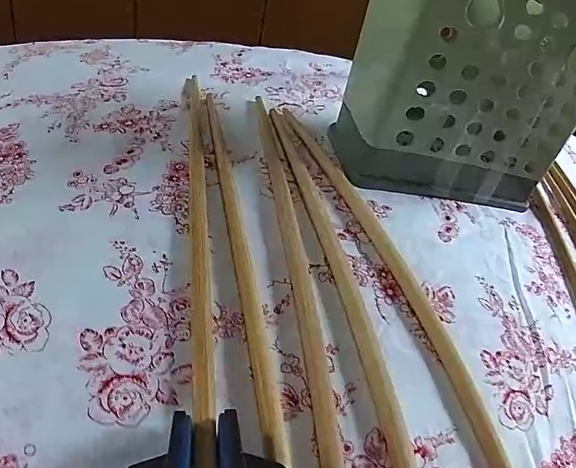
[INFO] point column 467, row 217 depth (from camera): 24cm
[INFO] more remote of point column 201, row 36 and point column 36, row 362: point column 201, row 36
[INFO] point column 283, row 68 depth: 31cm
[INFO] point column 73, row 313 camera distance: 14cm
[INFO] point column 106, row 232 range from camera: 17cm
